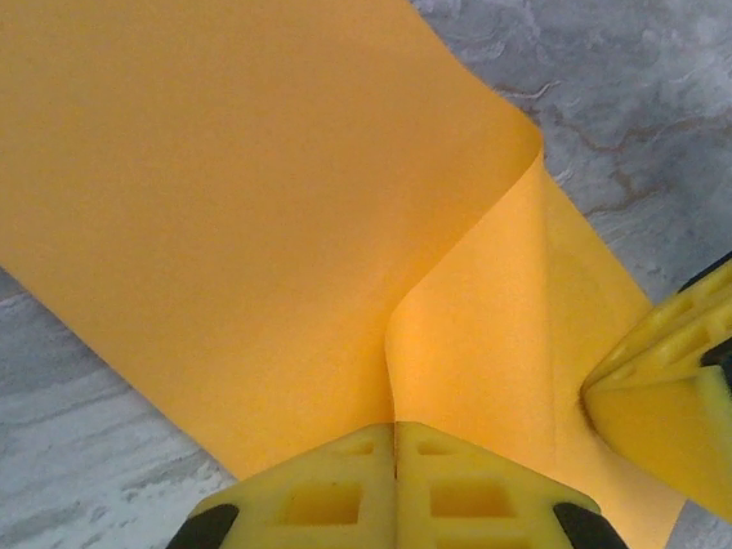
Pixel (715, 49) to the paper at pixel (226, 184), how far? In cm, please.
around 15.9 cm
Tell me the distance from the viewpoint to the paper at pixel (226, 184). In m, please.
around 0.098 m
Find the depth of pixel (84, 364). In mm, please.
around 87 mm
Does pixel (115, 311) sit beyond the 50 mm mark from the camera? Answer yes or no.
yes
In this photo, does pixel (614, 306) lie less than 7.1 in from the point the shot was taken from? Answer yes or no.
yes
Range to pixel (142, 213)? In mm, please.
around 92 mm
